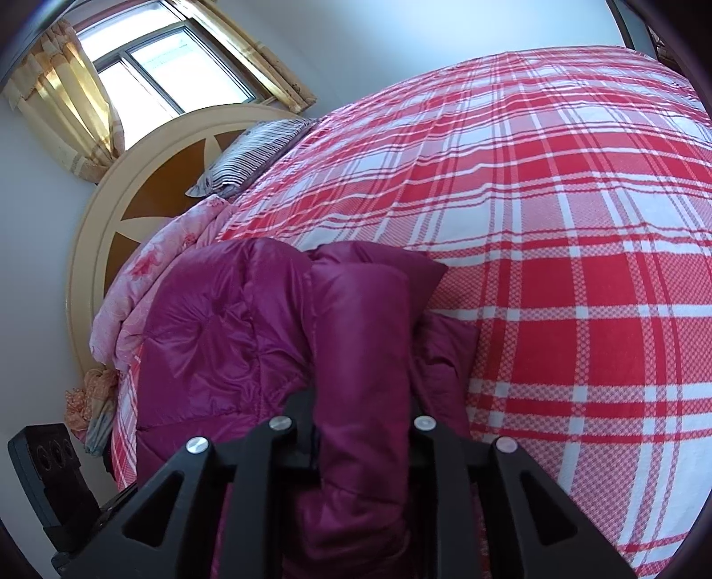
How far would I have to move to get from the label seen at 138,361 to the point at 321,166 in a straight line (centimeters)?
not in this picture
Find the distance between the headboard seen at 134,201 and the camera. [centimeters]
80.4
